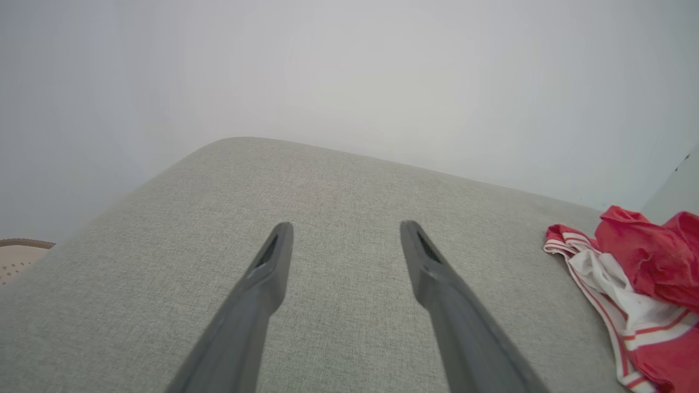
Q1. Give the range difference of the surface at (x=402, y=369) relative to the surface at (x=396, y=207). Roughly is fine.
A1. -14 centimeters, approximately.

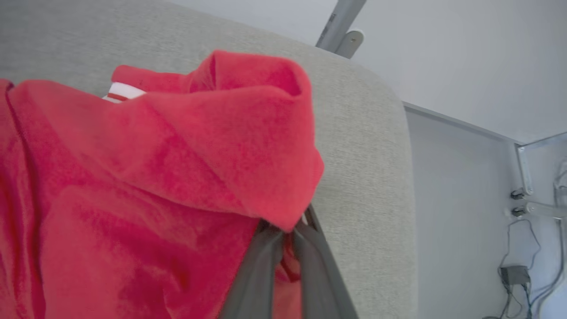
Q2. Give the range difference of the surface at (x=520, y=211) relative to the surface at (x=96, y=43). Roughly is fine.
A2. 71 centimeters, approximately.

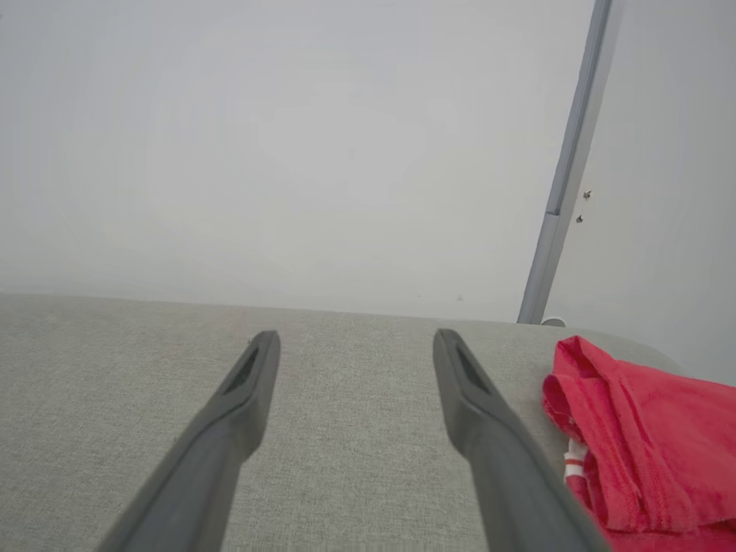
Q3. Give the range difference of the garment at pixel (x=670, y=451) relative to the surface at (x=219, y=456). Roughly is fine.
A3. 16 centimeters, approximately.

